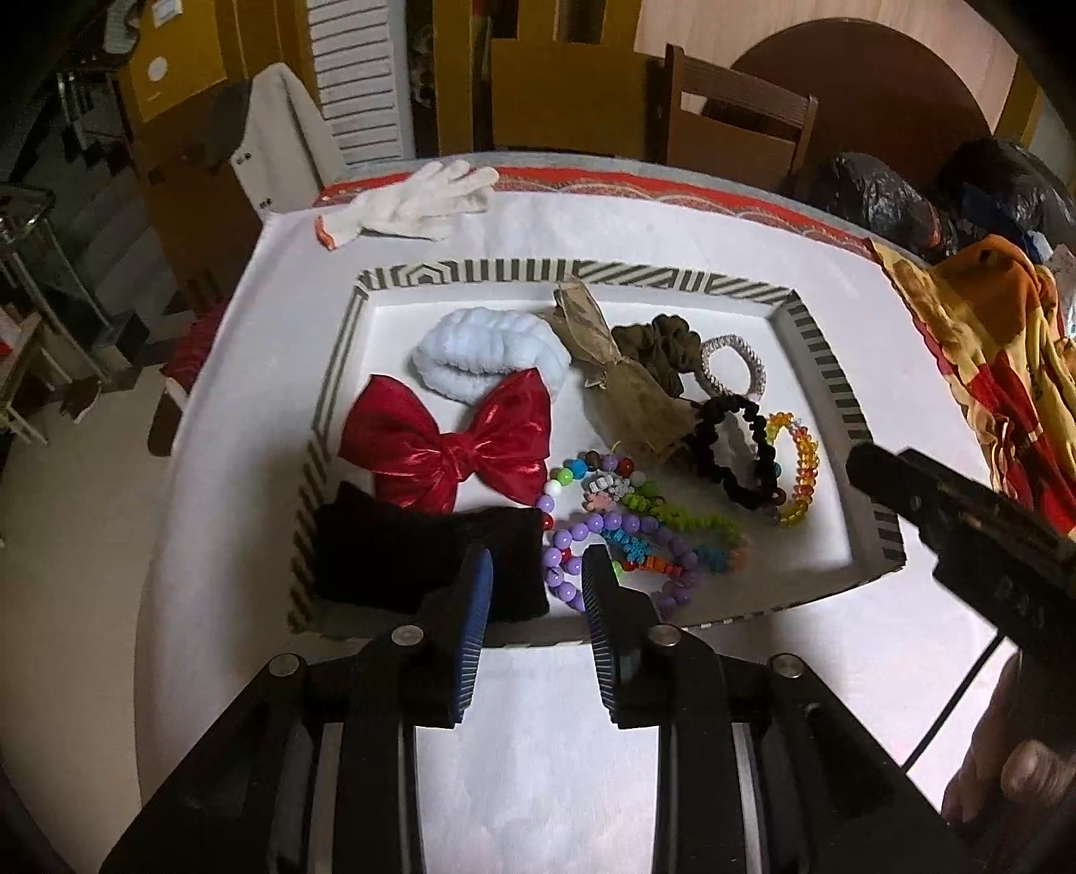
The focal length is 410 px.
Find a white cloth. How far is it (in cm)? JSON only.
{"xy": [472, 347], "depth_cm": 20.8}
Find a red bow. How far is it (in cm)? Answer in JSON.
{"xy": [416, 462], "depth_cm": 19.3}
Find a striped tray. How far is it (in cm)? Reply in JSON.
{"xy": [849, 541], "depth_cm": 20.8}
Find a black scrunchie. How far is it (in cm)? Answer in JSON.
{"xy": [711, 414], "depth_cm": 22.2}
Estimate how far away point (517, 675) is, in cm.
17.1
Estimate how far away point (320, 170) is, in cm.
60.8
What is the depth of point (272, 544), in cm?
19.0
